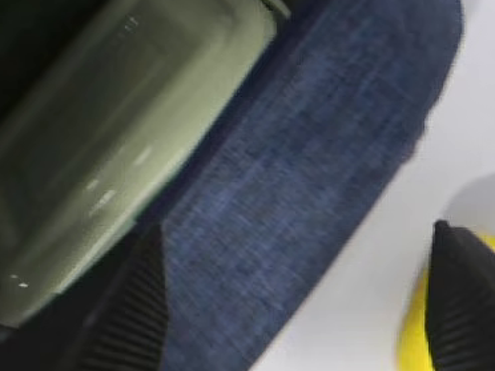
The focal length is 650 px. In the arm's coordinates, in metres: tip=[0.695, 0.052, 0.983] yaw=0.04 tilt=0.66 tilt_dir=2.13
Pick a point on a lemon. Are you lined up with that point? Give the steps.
Lemon: at (418, 353)
Spot straight below the gripper: (428, 246)
Gap right in the image ~ -0.002 m
Gap up in the image ~ -0.040 m
Image right, in the arm's axes = (cos(yaw), sin(yaw)) = (cos(0.04), sin(0.04)) = (0.999, 0.040)
Image up, in the arm's axes = (-sin(yaw), cos(yaw)) = (-0.040, 0.999)
Move = gap right * image right + gap up * image up = -0.002 * (0.999, 0.040) + (-0.040) * (-0.040, 0.999) = (0.000, -0.040) m
New position = tip + move = (0.695, 0.052) + (0.000, -0.040) = (0.695, 0.012) m
Distance to move = sqrt(0.000**2 + (-0.040)**2) = 0.040 m
Lined up (within 0.02 m)? 0.040 >= 0.02, so no
